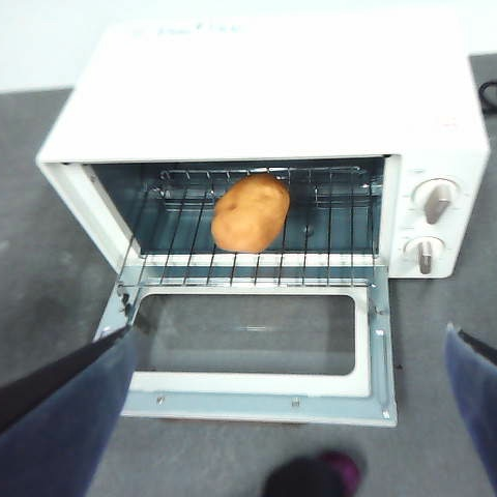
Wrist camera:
Question: How wide should I open the fingers to get around the brown-orange potato in inches?
Answer: 2.6 inches

Question: So how far is the brown-orange potato at (251, 213) from the cream-white oven at (269, 83) in inches?
Answer: 4.6 inches

